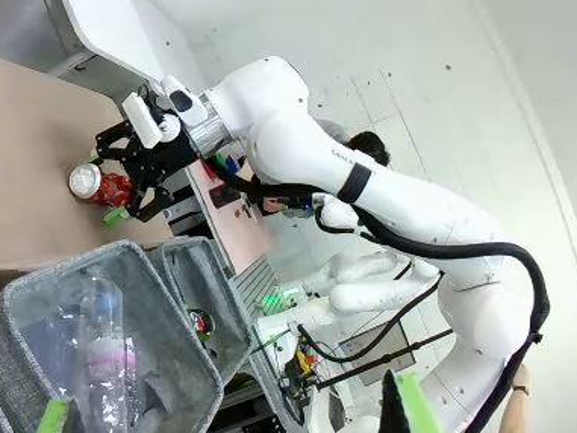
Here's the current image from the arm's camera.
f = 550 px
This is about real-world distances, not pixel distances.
Q1. What is the direct line distance between pixel (264, 389) and pixel (103, 209)?
A1. 1.36 m

Q2. Estimate how far from the lens pixel (103, 209) is.
A2. 0.80 m

Q3. Depth to pixel (247, 326), please.
A3. 1.00 m

Q4. closest to cam between pixel (187, 5) and pixel (264, 389)?
A4. pixel (264, 389)

Q5. Could you figure out which of pixel (550, 43) and pixel (495, 109) is farther away?
A5. pixel (495, 109)

Q6. Checking: how far is pixel (212, 15) from my camera right now?
A6. 3.39 m

